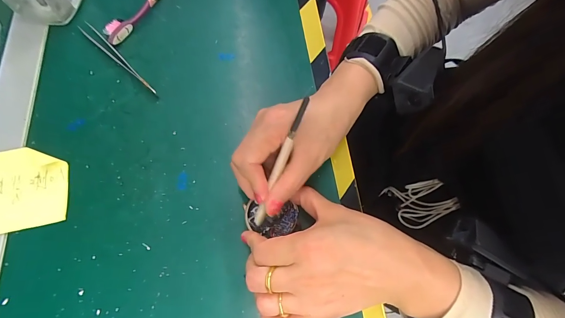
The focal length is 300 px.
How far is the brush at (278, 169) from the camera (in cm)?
22.2
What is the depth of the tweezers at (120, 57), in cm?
30.6
